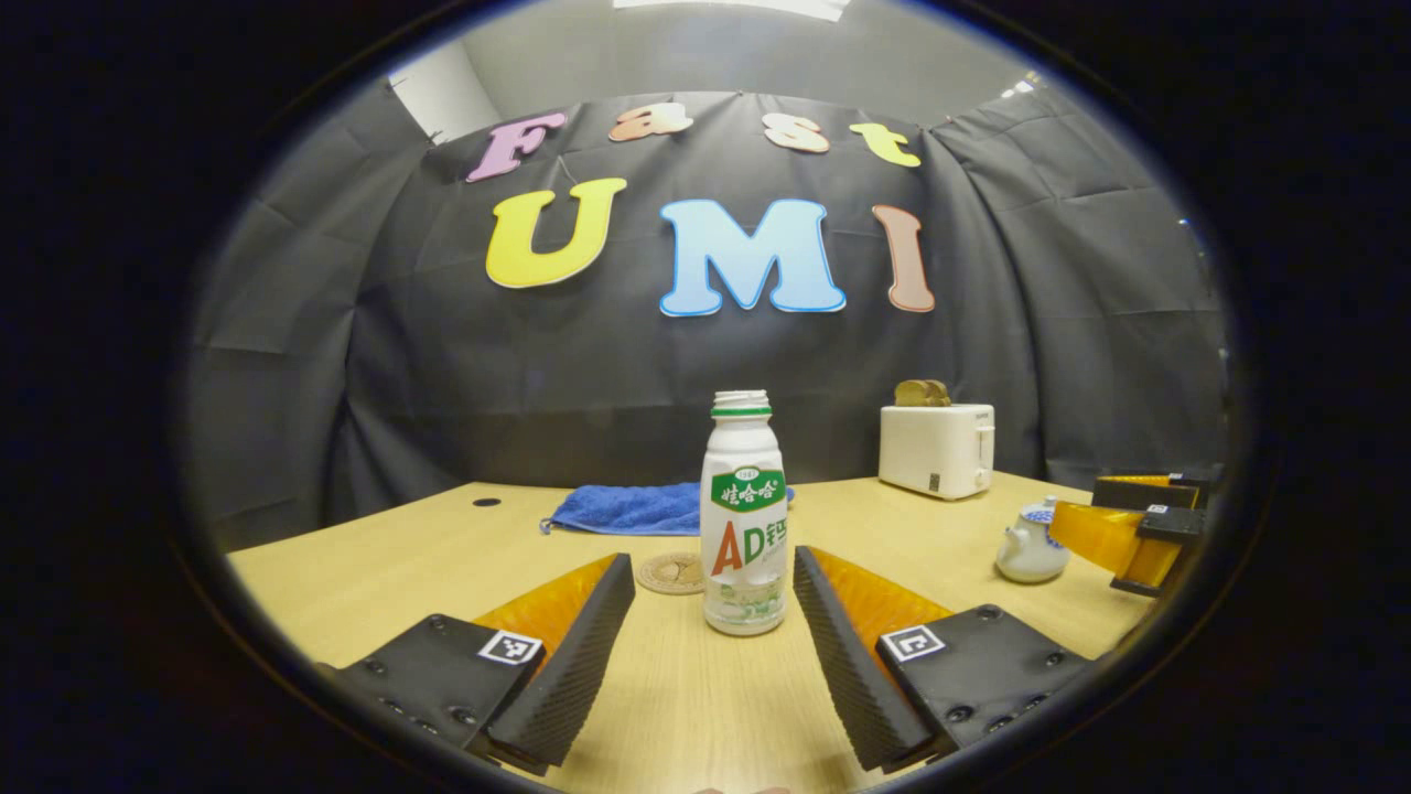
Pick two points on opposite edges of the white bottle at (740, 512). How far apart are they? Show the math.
Physical size ≈ 5.6 cm
Edges: (700, 512), (786, 512)
Size in the image = 786 - 700 = 86 px
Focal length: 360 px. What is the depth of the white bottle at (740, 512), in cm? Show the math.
Distance = focal length · physical size / size in the image = 360 · 5.6 / 86 = 23.4 cm
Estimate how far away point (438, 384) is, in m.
0.644
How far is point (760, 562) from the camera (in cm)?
21.6
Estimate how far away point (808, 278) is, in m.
0.666
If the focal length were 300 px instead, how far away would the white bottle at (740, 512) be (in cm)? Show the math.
Distance = focal length · physical size / size in the image = 300 · 5.6 / 86 = 19.5 cm
